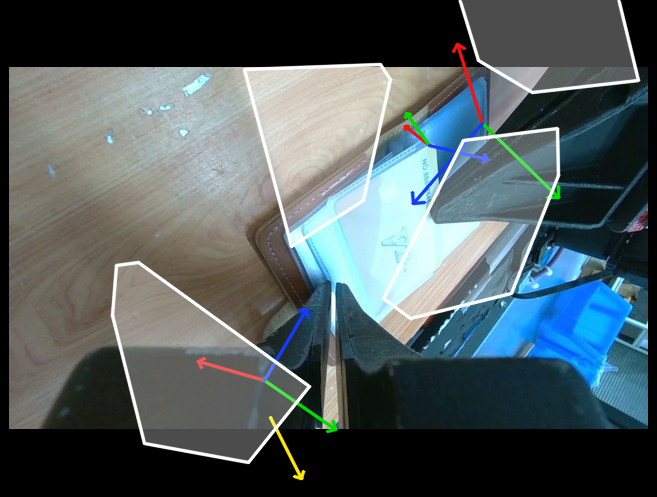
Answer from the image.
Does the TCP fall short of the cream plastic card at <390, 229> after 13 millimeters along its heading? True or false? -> True.
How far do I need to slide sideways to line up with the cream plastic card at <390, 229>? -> 29 millimeters right to line up with the cream plastic card at <390, 229>.
